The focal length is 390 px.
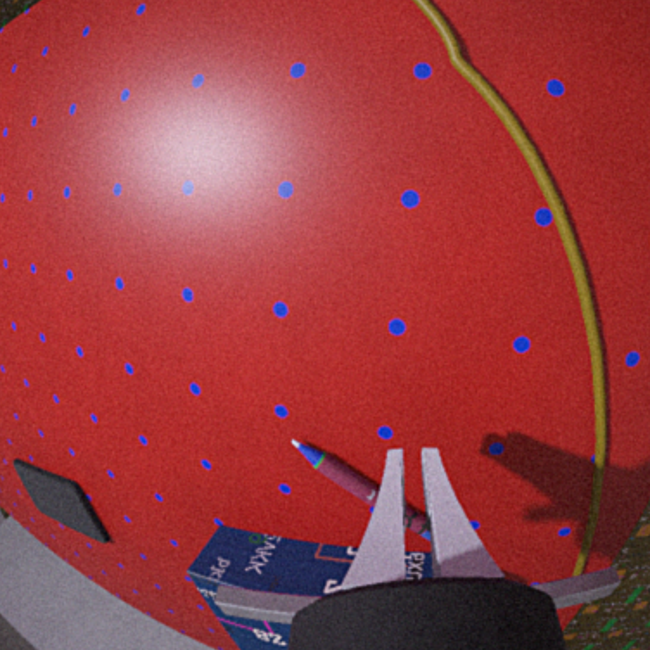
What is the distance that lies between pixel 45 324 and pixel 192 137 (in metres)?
0.177

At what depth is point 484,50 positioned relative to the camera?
10.9 cm

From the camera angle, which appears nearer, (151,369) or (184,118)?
(184,118)

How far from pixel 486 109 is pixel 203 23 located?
0.133 meters

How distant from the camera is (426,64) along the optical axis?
118 millimetres

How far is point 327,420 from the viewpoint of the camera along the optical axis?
0.175 m

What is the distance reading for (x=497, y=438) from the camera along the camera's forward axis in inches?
5.96

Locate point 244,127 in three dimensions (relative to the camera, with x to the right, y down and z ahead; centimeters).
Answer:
(-3.6, -8.0, 14.7)

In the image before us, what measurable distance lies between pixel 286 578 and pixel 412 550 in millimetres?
69

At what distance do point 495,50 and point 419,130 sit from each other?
43mm

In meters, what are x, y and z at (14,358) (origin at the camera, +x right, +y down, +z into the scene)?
(-0.268, 0.031, 0.266)

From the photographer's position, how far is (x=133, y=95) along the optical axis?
160 mm

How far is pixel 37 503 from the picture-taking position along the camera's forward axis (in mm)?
337

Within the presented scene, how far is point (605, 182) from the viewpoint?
0.109 meters

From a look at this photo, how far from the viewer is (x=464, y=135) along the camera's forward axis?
12.2 cm
